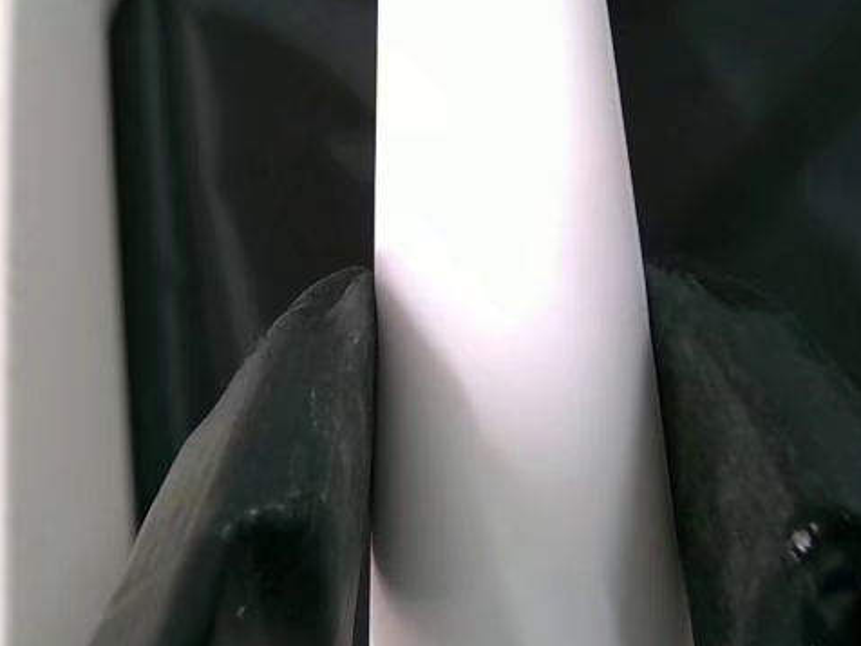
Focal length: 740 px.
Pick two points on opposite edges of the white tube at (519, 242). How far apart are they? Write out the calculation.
Actual size ≈ 3.2 cm
Opposite edges: (377, 242), (637, 242)
Size in pixels = 637 - 377 = 260 px
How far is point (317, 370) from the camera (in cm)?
7.1
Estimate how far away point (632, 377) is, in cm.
7.9
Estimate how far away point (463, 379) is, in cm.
8.0
